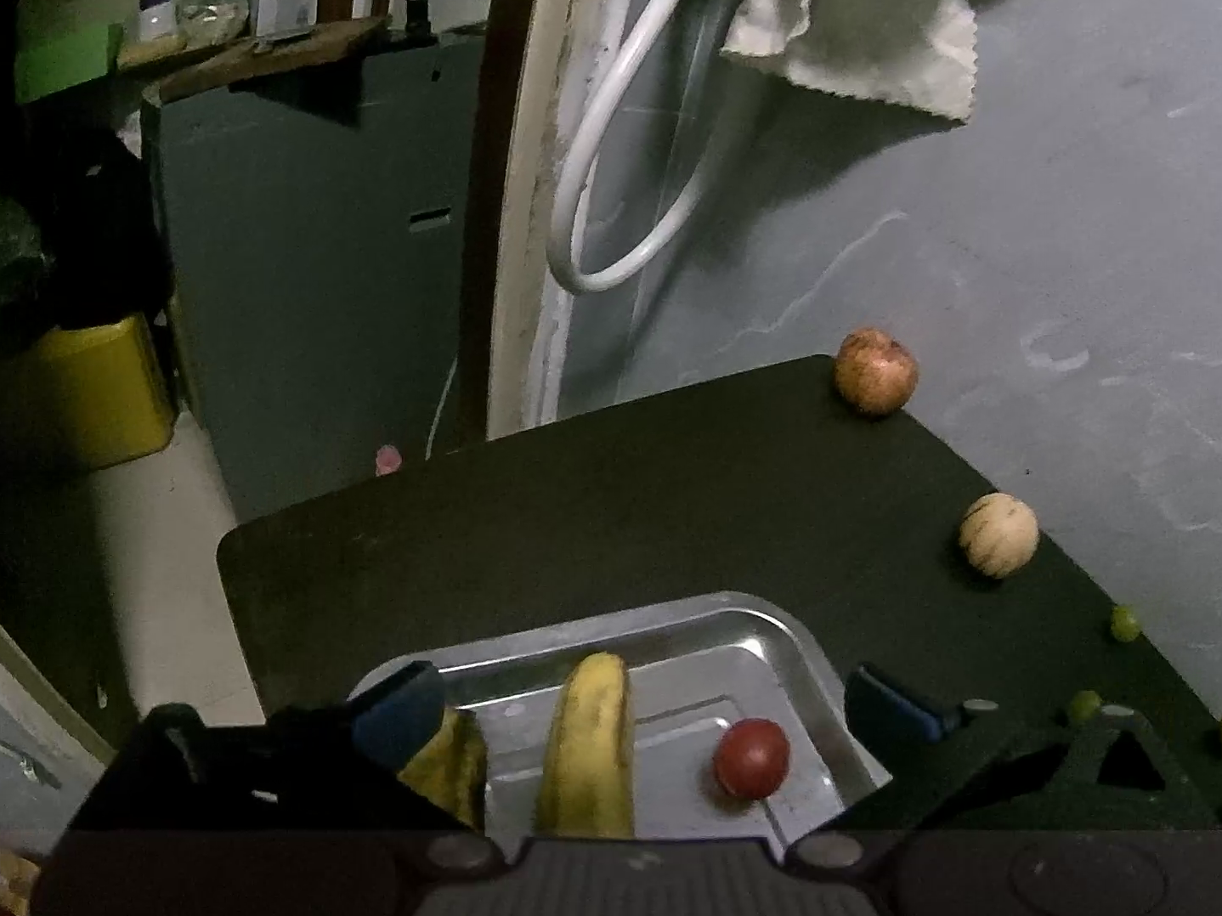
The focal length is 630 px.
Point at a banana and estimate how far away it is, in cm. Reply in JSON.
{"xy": [588, 756], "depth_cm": 19.8}
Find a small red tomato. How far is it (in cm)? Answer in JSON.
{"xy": [754, 749], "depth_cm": 21.9}
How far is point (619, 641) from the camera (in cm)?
25.5
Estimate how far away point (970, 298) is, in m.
0.396
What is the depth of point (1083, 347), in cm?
34.0
